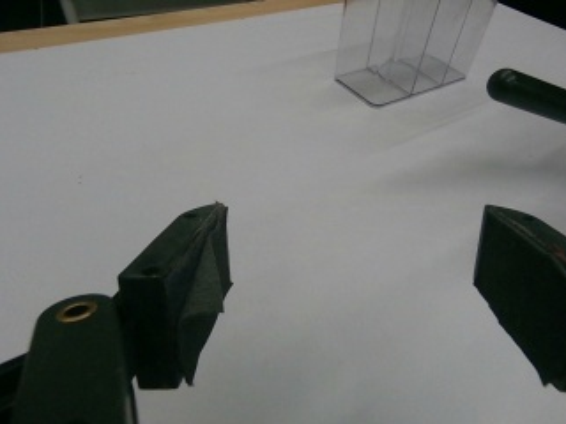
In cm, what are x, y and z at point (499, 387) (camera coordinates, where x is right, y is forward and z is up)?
(9.4, 15.9, -7.7)

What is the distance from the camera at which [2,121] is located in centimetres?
27.3

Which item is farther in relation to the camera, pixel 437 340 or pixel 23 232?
pixel 23 232

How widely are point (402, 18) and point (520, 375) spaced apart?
0.769 feet

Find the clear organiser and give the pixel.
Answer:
(411, 45)

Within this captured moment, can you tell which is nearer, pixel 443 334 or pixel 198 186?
pixel 443 334

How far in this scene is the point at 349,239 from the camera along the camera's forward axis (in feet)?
0.703

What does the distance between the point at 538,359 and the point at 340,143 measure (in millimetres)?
220

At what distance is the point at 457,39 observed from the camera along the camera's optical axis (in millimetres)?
310

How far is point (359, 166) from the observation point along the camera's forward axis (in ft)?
0.850

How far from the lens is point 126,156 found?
0.837 feet

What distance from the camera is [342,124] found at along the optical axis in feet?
0.967

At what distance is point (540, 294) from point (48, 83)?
1.158 ft

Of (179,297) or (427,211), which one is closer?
(179,297)

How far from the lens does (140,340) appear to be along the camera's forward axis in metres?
0.071

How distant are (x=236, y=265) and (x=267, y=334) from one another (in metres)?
0.041

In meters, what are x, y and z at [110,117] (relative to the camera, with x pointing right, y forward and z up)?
(-0.123, 0.284, 0.068)

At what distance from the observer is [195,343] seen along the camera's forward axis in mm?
77
